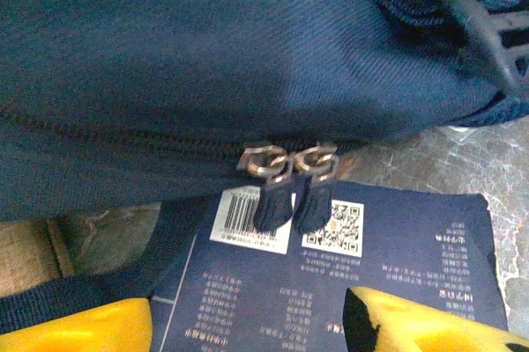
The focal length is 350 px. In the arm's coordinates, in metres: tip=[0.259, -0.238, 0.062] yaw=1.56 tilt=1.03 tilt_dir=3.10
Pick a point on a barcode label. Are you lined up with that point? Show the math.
Barcode label: pixel (247, 222)
Where the gripper would land, going straight down: (244, 333)
Gap right in the image: about 0.002 m
Gap up in the image: about 0.046 m
Image right, in the arm's axes = (cos(yaw), sin(yaw)) = (cos(1.56), sin(1.56)) = (0.011, 1.000)
Image up, in the arm's axes = (-sin(yaw), cos(yaw)) = (-1.000, 0.011)
Move = gap right * image right + gap up * image up = 0.002 * (0.011, 1.000) + 0.046 * (-1.000, 0.011) = (-0.046, 0.003) m
Goal = tip + move = (0.259, -0.238) + (-0.046, 0.003) = (0.213, -0.235) m
Length of the move = sqrt((-0.046)^2 + 0.003^2) = 0.046 m
Lined up (within 0.02 m)? 0.046 >= 0.02, so no
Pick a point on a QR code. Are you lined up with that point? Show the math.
QR code: pixel (333, 228)
Where the gripper would land, going straight down: (244, 333)
Gap right in the image: about 0.040 m
Gap up in the image: about 0.042 m
Image right, in the arm's axes = (cos(yaw), sin(yaw)) = (cos(1.56), sin(1.56)) = (0.011, 1.000)
Image up, in the arm's axes = (-sin(yaw), cos(yaw)) = (-1.000, 0.011)
Move = gap right * image right + gap up * image up = 0.040 * (0.011, 1.000) + 0.042 * (-1.000, 0.011) = (-0.042, 0.040) m
Goal = tip + move = (0.259, -0.238) + (-0.042, 0.040) = (0.217, -0.198) m
Length of the move = sqrt((-0.042)^2 + 0.040^2) = 0.058 m
Lined up (within 0.02 m)? 0.058 >= 0.02, so no
